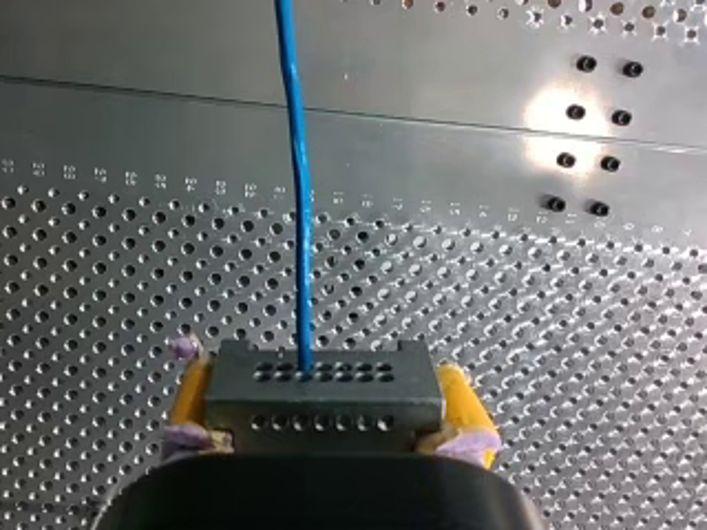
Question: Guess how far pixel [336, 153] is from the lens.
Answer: 44.2 cm

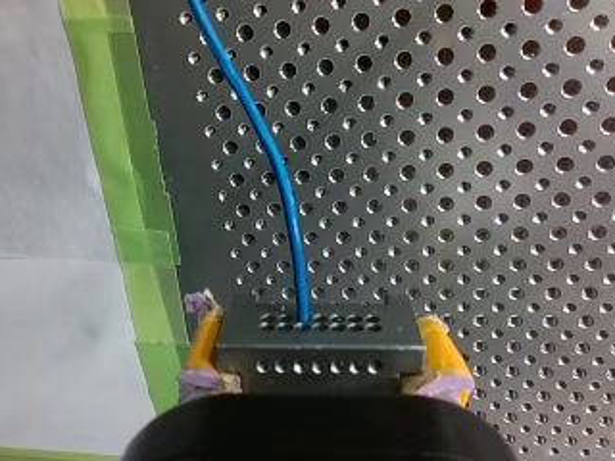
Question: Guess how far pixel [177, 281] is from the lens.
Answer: 38.4 cm

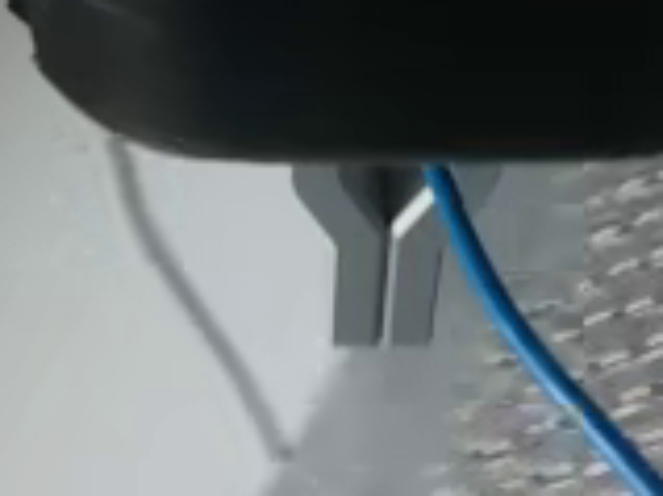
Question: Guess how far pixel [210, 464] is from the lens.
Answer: 121.4 cm

